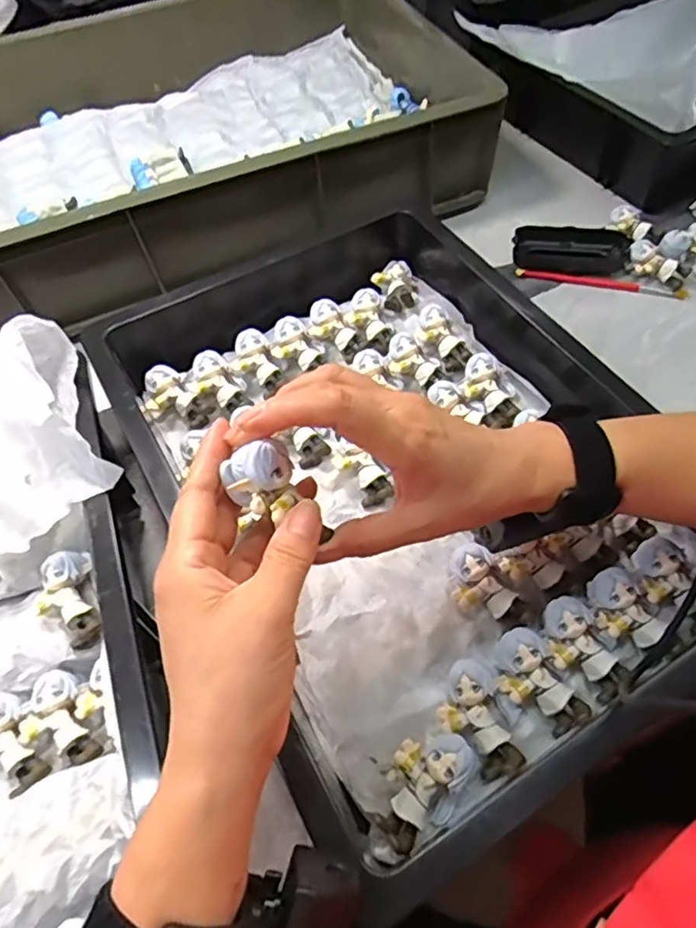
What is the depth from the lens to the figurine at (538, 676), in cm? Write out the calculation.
Opposite edges: (505, 633), (573, 728)
Physical size across the view ~ 6.9 cm
Size in pixels = sqrt((573 - 505)**2 + (728 - 633)**2) = 117 px
Focal length ~ 610 px
Depth = focal length * physical size / size in pixels = 610 * 6.9 / 117 = 36.0 cm
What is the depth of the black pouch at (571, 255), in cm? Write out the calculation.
Opposite edges: (512, 247), (629, 255)
Physical size across the view ~ 11.9 cm
Size in pixels = sqrt((629 - 512)**2 + (255 - 247)**2) = 117 px
Depth = focal length * physical size / size in pixels = 610 * 11.9 / 117 = 62.0 cm
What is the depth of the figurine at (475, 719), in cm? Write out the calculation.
Opposite edges: (454, 665), (497, 779)
Physical size across the view ~ 7.0 cm
Size in pixels = sqrt((497 - 454)**2 + (779 - 665)**2) = 122 px
Depth = focal length * physical size / size in pixels = 610 * 7.0 / 122 = 35.0 cm
